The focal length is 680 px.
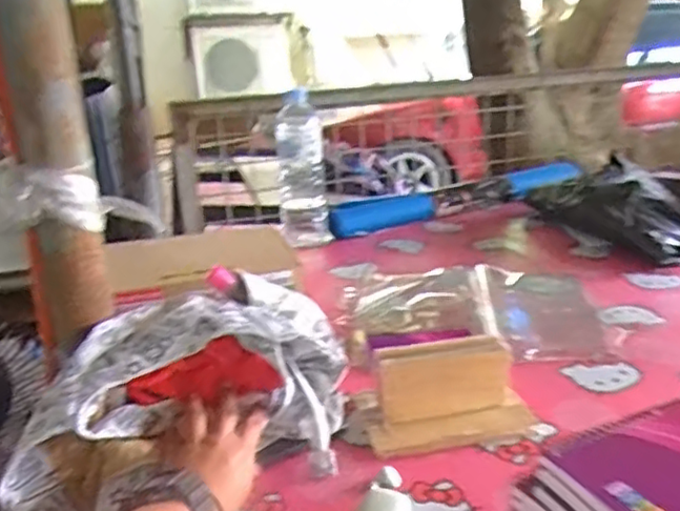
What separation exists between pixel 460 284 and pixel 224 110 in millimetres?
557

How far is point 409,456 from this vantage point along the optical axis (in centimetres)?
61.6

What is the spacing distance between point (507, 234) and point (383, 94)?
39.9 cm

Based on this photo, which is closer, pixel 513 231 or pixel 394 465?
pixel 394 465

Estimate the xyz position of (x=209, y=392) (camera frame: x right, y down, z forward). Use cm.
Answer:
(-12.3, 13.0, 64.6)

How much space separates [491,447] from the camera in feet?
2.075

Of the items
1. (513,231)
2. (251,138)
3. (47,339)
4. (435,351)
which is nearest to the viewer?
(435,351)

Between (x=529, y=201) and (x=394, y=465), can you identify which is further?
(x=529, y=201)

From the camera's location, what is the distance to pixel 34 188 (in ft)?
1.989

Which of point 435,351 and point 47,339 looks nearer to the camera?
point 435,351

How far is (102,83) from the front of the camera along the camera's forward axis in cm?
160.7

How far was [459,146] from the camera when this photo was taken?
151.6 centimetres

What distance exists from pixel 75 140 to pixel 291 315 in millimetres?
271

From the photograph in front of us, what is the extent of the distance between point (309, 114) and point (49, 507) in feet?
2.519

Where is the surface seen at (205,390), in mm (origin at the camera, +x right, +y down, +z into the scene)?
(-127, 127, 644)

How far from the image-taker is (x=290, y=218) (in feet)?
3.934

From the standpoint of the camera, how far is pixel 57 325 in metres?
0.712

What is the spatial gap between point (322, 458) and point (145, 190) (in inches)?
32.39

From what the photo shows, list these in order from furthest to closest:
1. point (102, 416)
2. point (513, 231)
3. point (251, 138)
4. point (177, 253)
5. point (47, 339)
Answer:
point (251, 138)
point (513, 231)
point (177, 253)
point (47, 339)
point (102, 416)

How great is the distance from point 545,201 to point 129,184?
0.753 meters

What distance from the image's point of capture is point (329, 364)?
645 millimetres

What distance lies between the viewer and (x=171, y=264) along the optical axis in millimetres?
1084

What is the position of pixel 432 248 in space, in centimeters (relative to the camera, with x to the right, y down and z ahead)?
(16.0, -1.2, 118.7)
